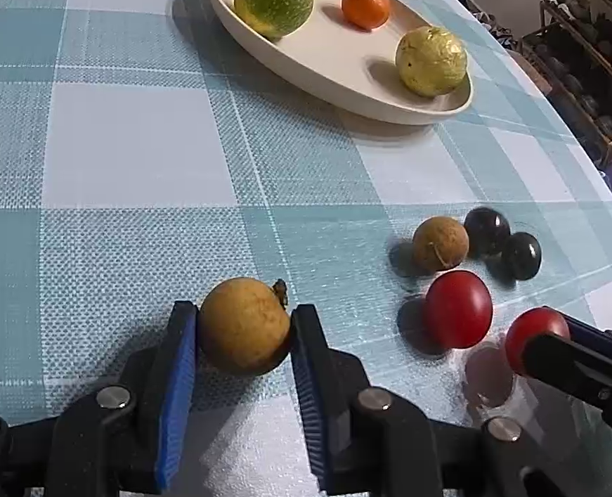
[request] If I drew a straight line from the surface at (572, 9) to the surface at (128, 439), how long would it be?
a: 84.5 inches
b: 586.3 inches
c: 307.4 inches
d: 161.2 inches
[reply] a
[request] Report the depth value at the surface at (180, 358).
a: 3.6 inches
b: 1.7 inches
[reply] a
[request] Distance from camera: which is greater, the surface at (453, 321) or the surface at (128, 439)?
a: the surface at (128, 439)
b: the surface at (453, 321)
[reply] b
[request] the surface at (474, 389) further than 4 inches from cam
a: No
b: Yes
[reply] b
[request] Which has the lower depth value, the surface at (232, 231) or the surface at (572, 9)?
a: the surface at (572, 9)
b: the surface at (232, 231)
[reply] b
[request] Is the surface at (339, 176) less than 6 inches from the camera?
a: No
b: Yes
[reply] a
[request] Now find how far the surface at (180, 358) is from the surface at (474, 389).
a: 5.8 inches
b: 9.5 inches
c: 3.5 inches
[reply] a
